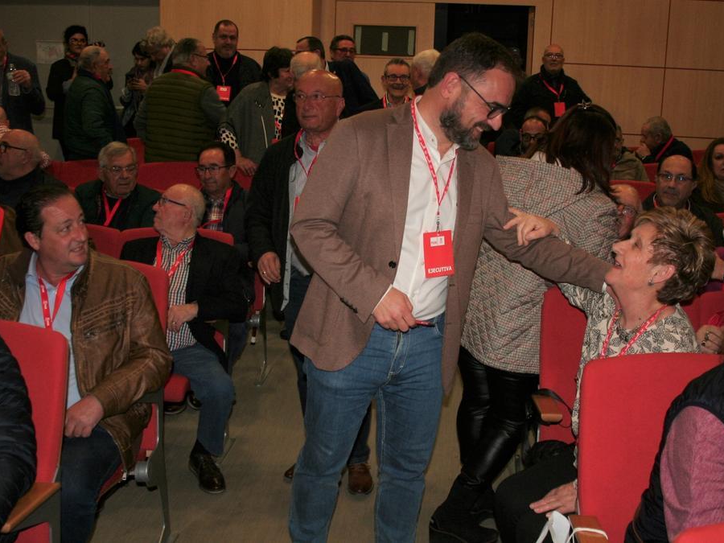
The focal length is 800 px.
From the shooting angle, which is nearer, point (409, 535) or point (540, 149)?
point (409, 535)

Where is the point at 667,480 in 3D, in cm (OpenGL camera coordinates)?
(64, -44, -166)

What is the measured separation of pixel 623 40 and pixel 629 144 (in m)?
1.19

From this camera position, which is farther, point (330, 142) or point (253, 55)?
point (253, 55)

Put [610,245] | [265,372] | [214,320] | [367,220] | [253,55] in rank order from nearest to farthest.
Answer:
1. [367,220]
2. [610,245]
3. [214,320]
4. [265,372]
5. [253,55]

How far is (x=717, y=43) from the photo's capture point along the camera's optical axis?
9.20m

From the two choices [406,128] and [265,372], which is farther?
[265,372]

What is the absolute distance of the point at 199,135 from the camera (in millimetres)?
5852

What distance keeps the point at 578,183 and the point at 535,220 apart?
42 centimetres

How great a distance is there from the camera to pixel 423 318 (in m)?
2.21

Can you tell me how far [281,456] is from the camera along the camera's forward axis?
3.69 meters

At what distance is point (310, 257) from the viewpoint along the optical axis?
205cm

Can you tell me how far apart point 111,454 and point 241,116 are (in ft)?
10.7

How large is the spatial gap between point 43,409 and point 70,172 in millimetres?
3959

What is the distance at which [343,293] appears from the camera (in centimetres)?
199

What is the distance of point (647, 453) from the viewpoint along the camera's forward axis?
2.03 meters

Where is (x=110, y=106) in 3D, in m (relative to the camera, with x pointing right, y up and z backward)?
(-1.94, 1.27, -6.23)

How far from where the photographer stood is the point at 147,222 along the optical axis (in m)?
4.46

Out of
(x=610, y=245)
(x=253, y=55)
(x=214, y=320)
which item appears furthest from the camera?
(x=253, y=55)

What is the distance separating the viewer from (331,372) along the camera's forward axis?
2203mm

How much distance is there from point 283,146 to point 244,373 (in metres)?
1.76

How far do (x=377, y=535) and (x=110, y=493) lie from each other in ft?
3.81

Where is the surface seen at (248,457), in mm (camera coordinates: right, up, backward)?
(-517, -851, -3692)
